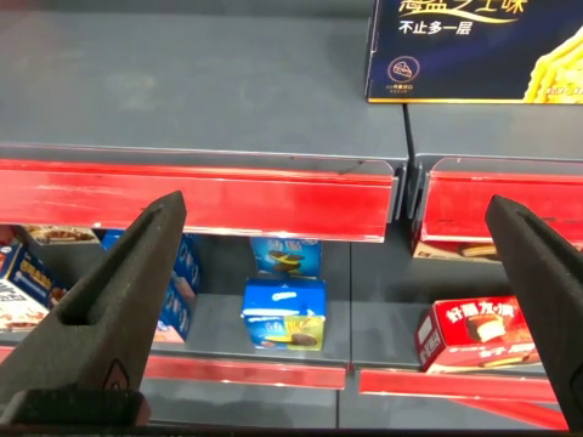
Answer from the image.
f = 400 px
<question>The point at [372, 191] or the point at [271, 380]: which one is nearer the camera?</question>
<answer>the point at [372, 191]</answer>
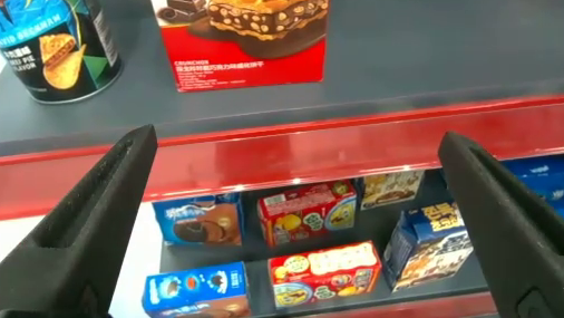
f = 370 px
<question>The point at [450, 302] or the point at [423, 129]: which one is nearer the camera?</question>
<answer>the point at [423, 129]</answer>
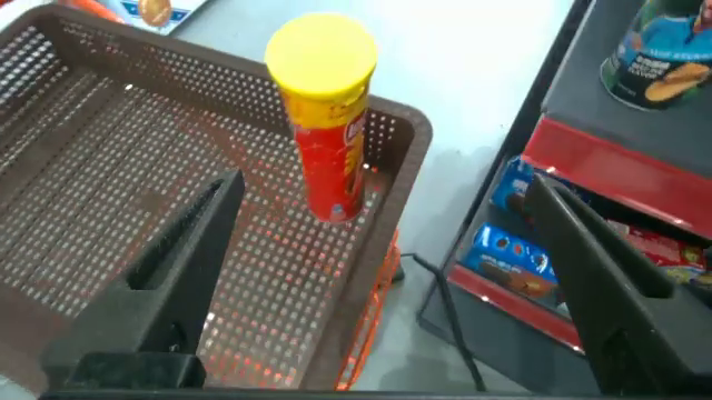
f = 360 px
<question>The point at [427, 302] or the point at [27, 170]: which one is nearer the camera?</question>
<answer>the point at [27, 170]</answer>
